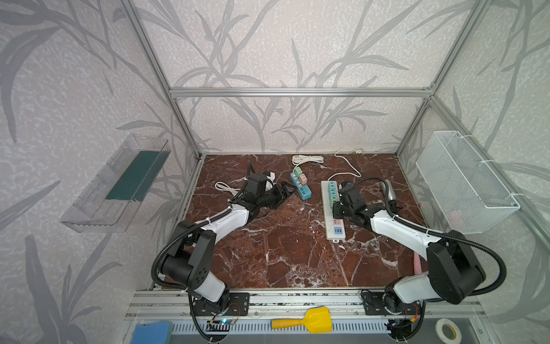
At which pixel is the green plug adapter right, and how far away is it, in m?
(298, 171), 1.064 m
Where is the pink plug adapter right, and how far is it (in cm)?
(303, 179), 103.6 cm
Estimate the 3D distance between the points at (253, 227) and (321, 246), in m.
0.312
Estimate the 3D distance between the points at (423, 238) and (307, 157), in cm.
77.0
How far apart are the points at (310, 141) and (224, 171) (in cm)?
52.0
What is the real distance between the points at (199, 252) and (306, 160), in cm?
82.7
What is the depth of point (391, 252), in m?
0.884
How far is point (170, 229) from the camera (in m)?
1.005
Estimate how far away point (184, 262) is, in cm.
46.0
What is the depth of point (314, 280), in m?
0.814
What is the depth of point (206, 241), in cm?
45.9
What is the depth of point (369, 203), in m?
1.039
